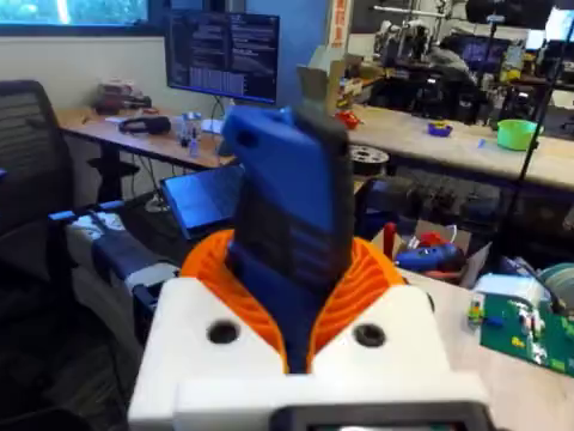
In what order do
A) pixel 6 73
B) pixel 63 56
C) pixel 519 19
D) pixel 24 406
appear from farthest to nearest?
pixel 519 19
pixel 63 56
pixel 6 73
pixel 24 406

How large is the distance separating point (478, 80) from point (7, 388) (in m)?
4.71

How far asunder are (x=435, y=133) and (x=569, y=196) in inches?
29.37

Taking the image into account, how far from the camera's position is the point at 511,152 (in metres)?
2.22

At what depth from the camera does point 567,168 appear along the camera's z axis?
2.07m

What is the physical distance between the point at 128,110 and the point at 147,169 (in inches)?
26.72

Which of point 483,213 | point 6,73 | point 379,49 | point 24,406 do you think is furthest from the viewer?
point 379,49

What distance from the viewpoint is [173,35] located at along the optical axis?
1.98 m

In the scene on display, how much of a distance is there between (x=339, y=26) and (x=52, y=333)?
2504mm

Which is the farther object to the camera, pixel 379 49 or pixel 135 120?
pixel 379 49

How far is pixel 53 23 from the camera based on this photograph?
217.6 cm

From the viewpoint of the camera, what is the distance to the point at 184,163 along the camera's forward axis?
1.67m

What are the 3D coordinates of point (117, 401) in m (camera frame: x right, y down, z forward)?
(-0.612, 0.673, 1.583)

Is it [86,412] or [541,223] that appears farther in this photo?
[541,223]

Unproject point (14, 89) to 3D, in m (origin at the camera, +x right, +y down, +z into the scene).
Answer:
(-1.084, -0.504, 1.721)

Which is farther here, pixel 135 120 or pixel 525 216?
pixel 525 216

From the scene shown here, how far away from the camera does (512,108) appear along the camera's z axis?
2.62 meters

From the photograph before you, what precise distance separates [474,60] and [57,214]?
497.3cm

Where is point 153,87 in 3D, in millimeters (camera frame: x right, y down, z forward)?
(-867, -829, 2820)

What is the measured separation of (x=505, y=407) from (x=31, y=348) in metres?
1.79

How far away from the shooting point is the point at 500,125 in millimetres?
2324

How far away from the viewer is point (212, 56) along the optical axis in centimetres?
192.8

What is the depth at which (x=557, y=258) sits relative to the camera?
209.5 cm
